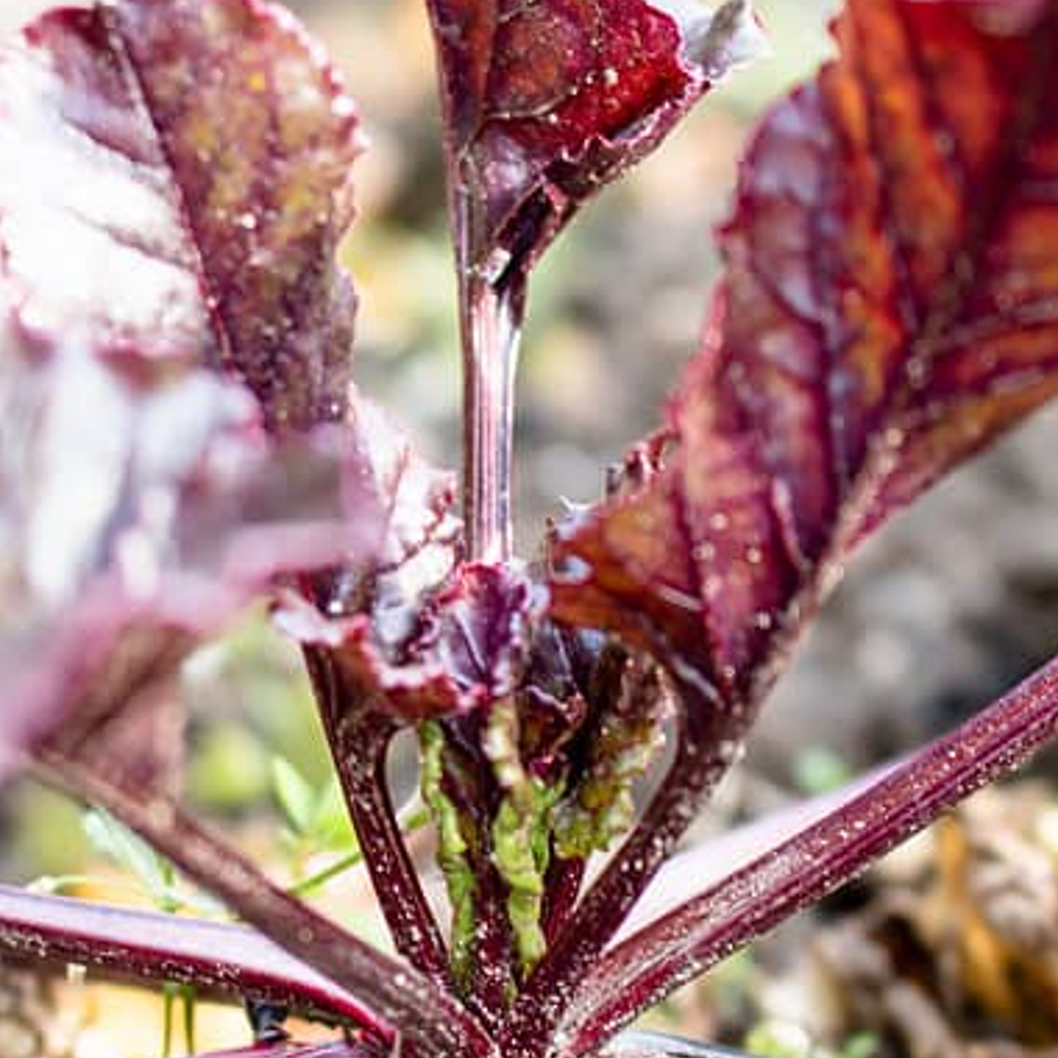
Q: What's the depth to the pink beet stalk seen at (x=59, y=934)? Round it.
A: approximately 40 cm
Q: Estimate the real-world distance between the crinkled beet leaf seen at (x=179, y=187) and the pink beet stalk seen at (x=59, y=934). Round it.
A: approximately 8 cm
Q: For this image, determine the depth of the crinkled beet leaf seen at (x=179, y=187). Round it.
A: approximately 38 cm
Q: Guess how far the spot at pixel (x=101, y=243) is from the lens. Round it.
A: approximately 38 cm
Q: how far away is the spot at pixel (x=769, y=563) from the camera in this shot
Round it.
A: approximately 35 cm
